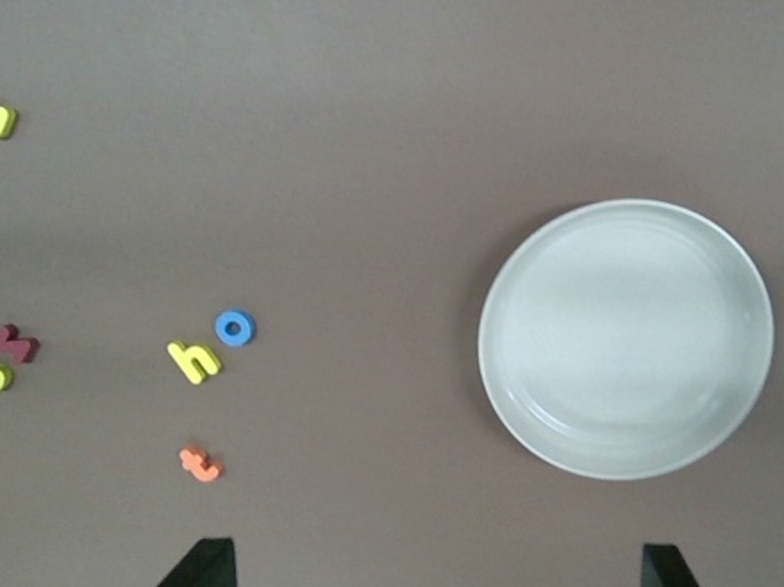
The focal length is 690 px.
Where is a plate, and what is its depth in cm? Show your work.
Location: (625, 332)
Opposite edges: (479, 339), (772, 339)
Size in pixels = 772 − 479 = 293 px
Physical size ≈ 19.8 cm
Depth = focal length × physical size / size in pixels = 690 × 19.8 / 293 = 46.6 cm
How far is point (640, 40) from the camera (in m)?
0.439
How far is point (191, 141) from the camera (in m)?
0.458
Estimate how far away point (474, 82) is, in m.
0.447
